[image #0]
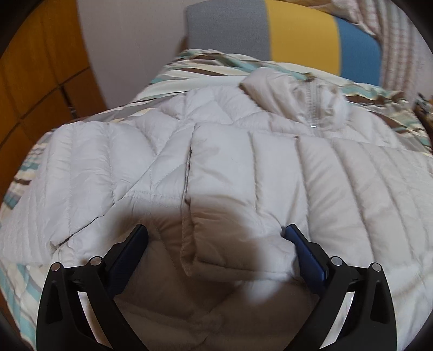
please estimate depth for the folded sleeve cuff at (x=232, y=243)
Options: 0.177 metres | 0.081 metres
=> 0.081 metres
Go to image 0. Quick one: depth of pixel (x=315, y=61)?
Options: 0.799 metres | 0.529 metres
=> 0.529 metres
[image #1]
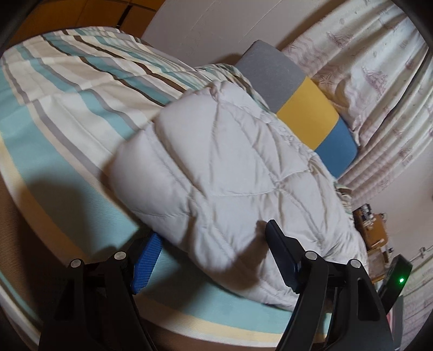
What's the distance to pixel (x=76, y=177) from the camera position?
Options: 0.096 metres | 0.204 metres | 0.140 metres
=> 0.096 metres
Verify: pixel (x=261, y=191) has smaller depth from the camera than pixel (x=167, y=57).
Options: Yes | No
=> Yes
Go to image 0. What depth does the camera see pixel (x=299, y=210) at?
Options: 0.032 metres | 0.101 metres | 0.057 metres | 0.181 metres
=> 0.101 metres
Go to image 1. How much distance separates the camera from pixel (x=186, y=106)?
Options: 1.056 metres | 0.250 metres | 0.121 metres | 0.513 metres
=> 0.121 metres
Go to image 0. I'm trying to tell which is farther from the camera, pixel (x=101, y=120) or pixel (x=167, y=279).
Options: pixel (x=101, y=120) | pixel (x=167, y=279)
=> pixel (x=101, y=120)
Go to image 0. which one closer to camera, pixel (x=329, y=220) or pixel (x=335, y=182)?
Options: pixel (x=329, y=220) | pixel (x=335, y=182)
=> pixel (x=329, y=220)
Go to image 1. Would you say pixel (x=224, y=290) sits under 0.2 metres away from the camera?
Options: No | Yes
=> Yes
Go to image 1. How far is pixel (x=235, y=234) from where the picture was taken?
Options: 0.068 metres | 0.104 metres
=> 0.104 metres
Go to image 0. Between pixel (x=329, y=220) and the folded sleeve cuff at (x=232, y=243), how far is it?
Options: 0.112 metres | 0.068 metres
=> 0.068 metres
